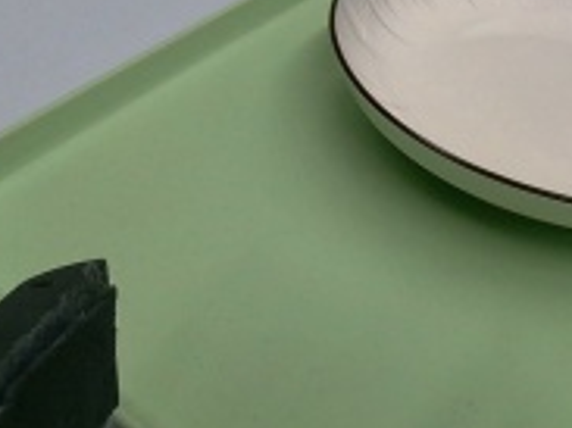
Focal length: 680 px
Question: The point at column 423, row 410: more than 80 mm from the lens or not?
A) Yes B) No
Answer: A

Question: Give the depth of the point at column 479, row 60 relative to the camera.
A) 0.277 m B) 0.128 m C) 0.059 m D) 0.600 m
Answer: A

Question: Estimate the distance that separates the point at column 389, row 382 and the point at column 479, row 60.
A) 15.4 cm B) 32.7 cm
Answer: A

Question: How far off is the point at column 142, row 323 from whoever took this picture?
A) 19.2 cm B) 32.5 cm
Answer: A

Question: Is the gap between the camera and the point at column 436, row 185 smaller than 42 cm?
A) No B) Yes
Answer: B

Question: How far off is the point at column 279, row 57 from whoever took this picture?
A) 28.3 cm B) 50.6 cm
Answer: A

